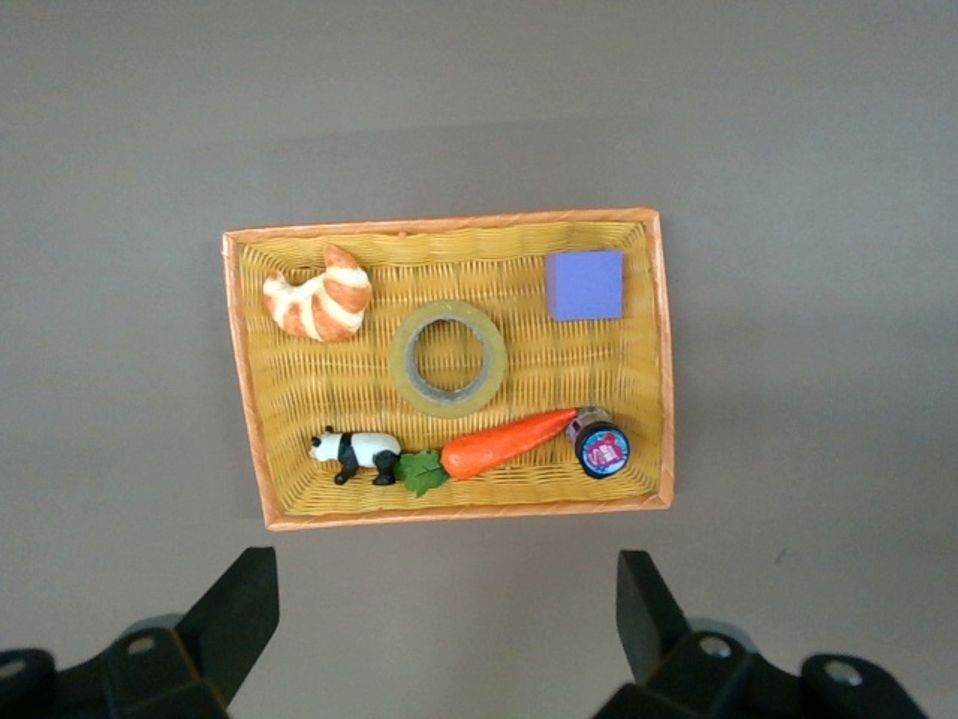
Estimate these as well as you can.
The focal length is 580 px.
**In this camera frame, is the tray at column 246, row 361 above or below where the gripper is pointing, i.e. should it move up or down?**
up

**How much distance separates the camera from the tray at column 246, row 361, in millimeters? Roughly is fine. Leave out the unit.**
537

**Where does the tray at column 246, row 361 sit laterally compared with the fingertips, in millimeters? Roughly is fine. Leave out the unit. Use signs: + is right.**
-211

